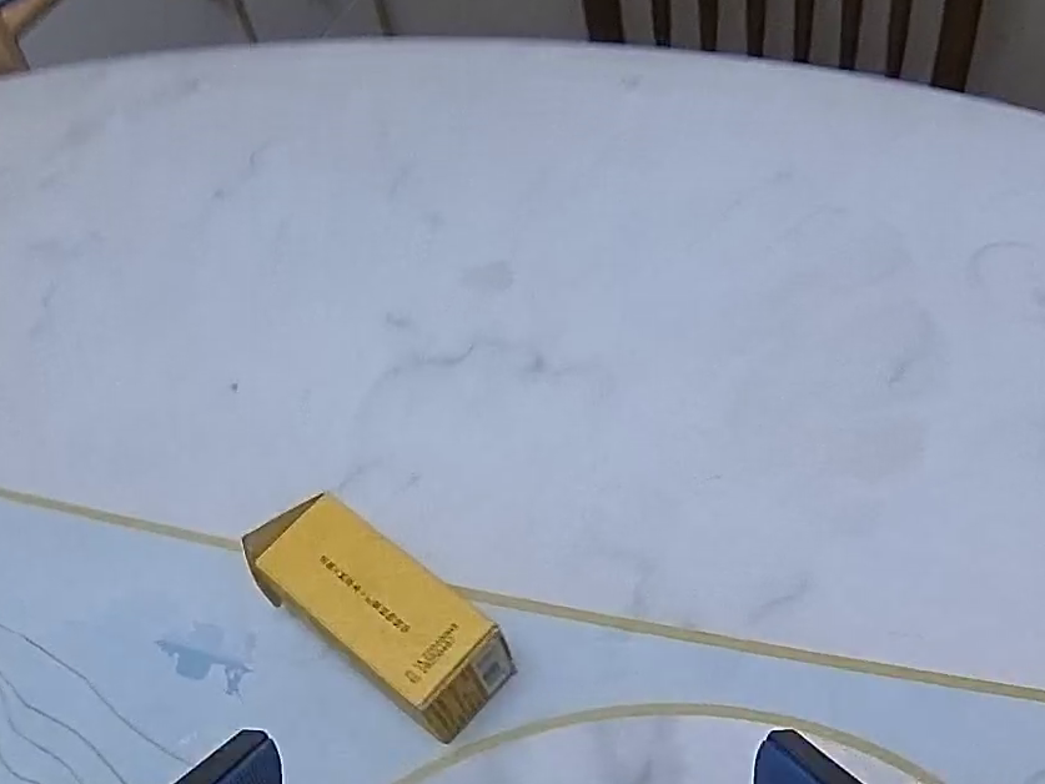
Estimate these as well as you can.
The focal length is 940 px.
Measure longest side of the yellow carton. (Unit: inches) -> about 3.1 in
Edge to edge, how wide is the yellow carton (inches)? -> about 1.2 in
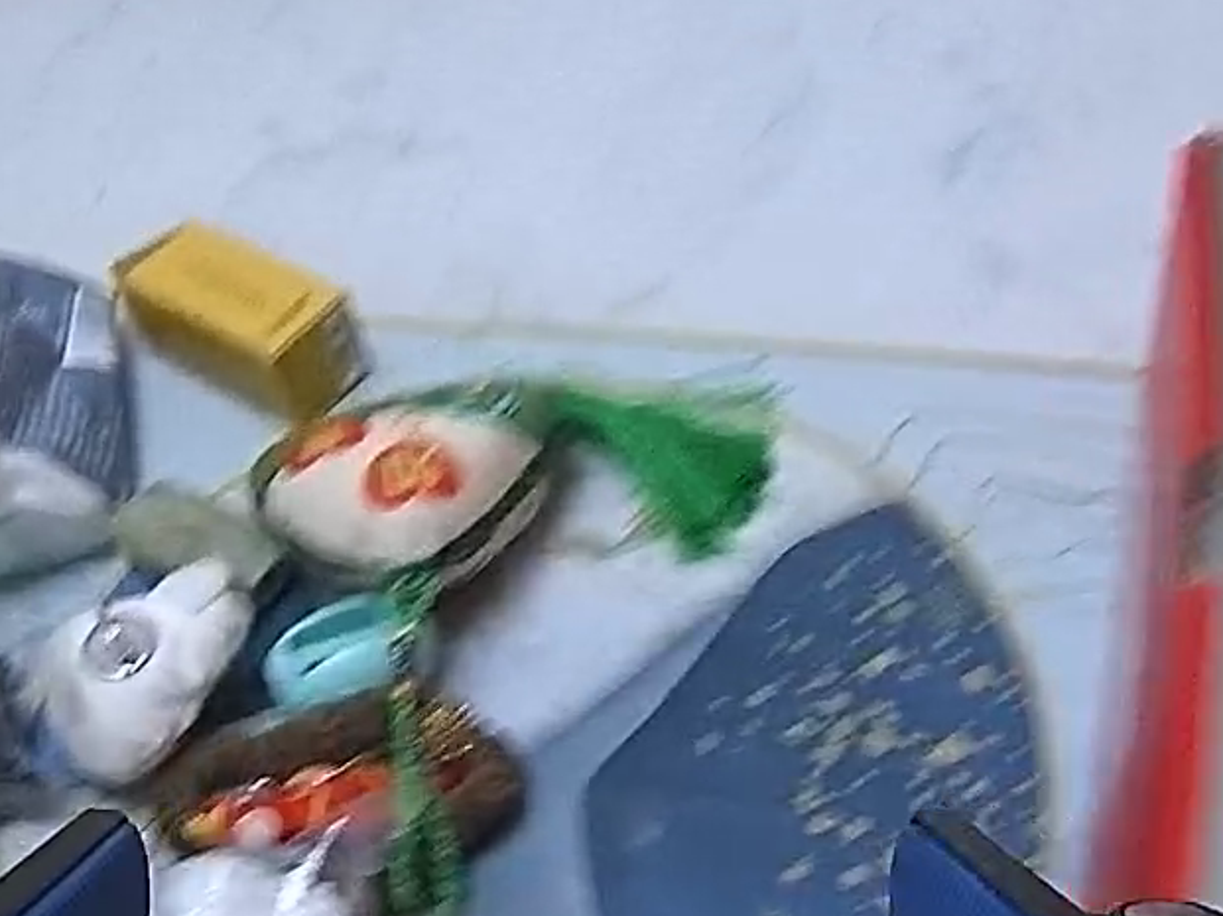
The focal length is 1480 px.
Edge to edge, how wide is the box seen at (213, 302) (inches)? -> about 1.6 in
